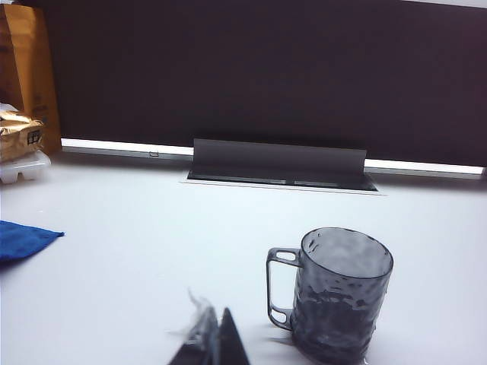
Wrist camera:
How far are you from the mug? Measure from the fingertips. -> ~0.270 m
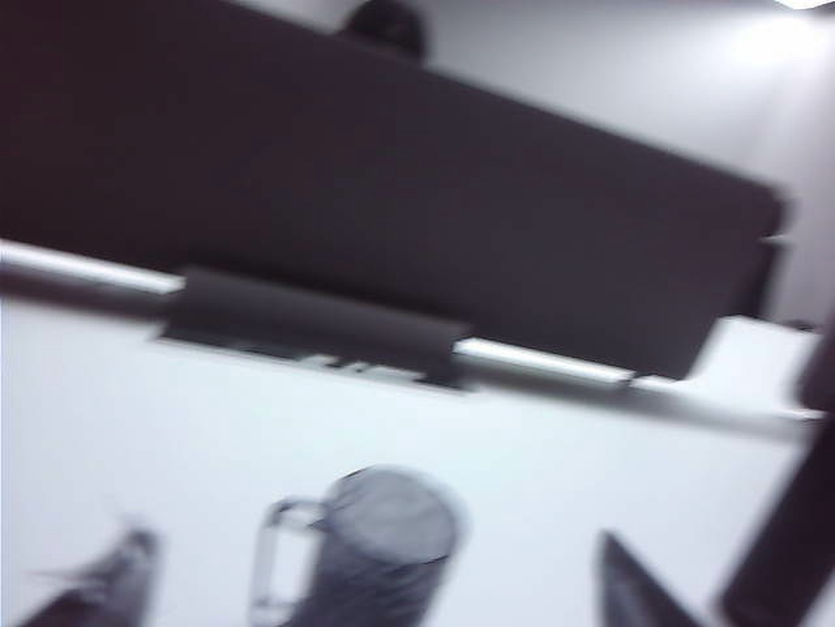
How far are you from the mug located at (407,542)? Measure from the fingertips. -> ~0.228 m
